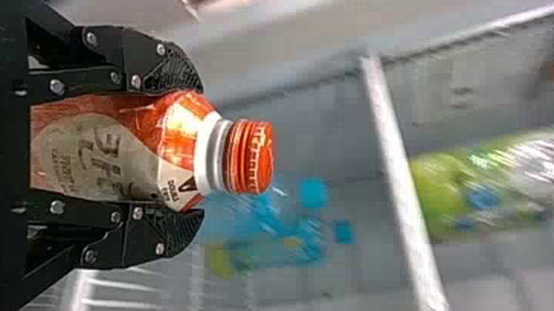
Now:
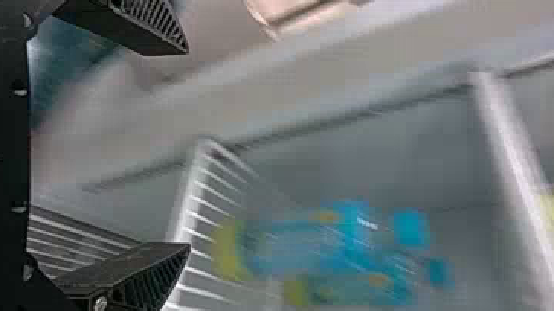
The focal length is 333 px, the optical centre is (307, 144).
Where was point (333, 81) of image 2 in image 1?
[243, 65]
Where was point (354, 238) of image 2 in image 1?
[268, 205]
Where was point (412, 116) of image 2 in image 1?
[317, 97]
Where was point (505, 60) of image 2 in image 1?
[386, 50]
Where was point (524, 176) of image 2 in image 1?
[390, 143]
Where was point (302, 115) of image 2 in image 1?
[217, 95]
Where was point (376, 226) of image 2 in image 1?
[283, 192]
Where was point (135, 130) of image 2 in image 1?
hidden
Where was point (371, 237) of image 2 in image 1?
[279, 201]
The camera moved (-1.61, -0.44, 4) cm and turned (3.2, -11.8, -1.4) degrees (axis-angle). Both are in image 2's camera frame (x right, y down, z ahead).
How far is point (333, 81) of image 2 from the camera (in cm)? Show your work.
Same point in image 1: (243, 65)
Lens distortion: small
Without the rotation = (243, 65) rotated by (-3.2, 11.8, 1.4) degrees = (314, 85)
Disparity in x = 314 - 333 = -19 px
Pixels from centre = 314 - 307 = 7 px
Depth = (focal length * move right - pixels from centre * move ahead) / disparity = (333 * (-1.61) - 7 * 4) / (-19) = (-536.13 - 28) / (-19) = -564.13 / (-19) = 29.7 cm
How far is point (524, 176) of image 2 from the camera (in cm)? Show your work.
Same point in image 1: (390, 143)
Lens distortion: small
Without the rotation = (390, 143) rotated by (-3.2, 11.8, 1.4) degrees = (468, 165)
Disparity in x = 468 - 524 = -56 px
Pixels from centre = 468 - 307 = 161 px
Depth = (focal length * move right - pixels from centre * move ahead) / disparity = (333 * (-1.61) - 161 * 4) / (-56) = (-536.13 - 644) / (-56) = -1180.13 / (-56) = 21.1 cm
